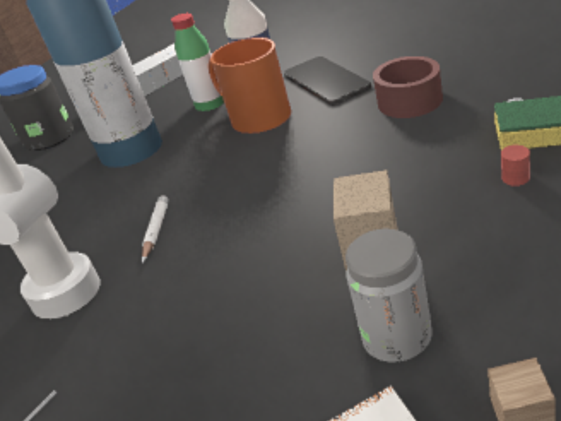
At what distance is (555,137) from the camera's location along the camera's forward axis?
29.05 inches

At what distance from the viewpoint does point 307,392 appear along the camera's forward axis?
563 millimetres

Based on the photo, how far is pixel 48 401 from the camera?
63.3 centimetres

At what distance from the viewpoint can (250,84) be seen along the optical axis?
2.943 ft

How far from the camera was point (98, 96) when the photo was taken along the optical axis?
88.7 centimetres

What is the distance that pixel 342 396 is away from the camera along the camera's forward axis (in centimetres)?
55.0
